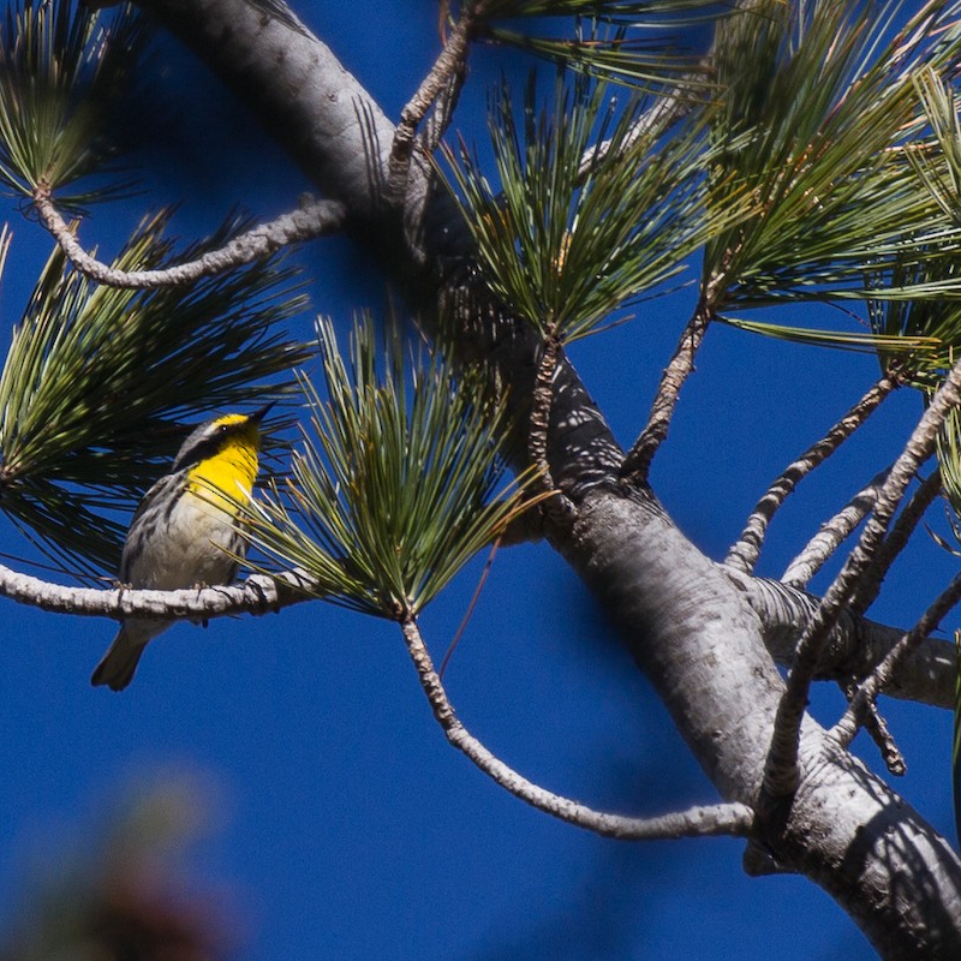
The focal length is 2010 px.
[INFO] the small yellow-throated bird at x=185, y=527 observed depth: 80.6 cm
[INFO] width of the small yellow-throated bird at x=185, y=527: 4.1 cm
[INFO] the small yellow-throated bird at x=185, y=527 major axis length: 12.3 cm
